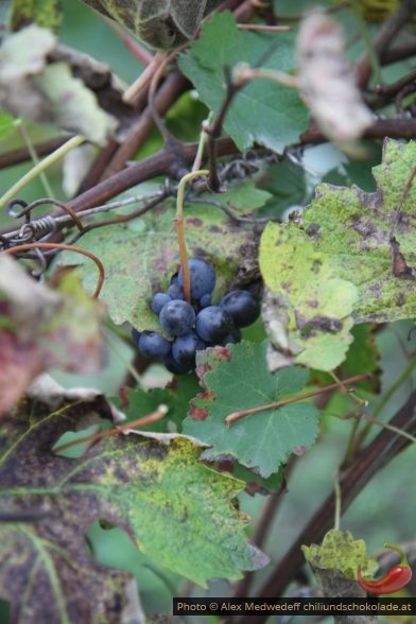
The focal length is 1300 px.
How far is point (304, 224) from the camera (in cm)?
43.7
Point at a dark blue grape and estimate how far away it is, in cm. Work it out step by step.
Pixel: (200, 277)
Endpoints: (196, 258), (200, 298)
Apparent size = sqrt((200 - 196)**2 + (298 - 258)**2) = 40 px
Actual size ~ 1.4 cm
Depth = focal length * actual size / apparent size = 1300 * 1.4 / 40 = 45.5 cm
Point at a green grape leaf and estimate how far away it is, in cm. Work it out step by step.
Pixel: (158, 258)
Endpoints: (84, 281), (249, 228)
Apparent size = sqrt((249 - 84)**2 + (281 - 228)**2) = 173 px
Actual size ~ 6.3 cm
Depth = focal length * actual size / apparent size = 1300 * 6.3 / 173 = 47.3 cm
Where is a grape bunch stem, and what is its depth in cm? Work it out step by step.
Pixel: (182, 229)
Endpoints: (185, 299), (187, 173)
Apparent size = sqrt((187 - 185)**2 + (299 - 173)**2) = 126 px
Actual size ~ 4.3 cm
Depth = focal length * actual size / apparent size = 1300 * 4.3 / 126 = 44.4 cm
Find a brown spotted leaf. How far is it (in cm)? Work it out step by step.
Pixel: (244, 393)
Endpoints: (198, 352), (291, 452)
Apparent size = sqrt((291 - 198)**2 + (452 - 352)**2) = 137 px
Actual size ~ 4.6 cm
Depth = focal length * actual size / apparent size = 1300 * 4.6 / 137 = 43.6 cm
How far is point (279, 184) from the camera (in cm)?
54.7
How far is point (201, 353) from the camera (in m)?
0.437
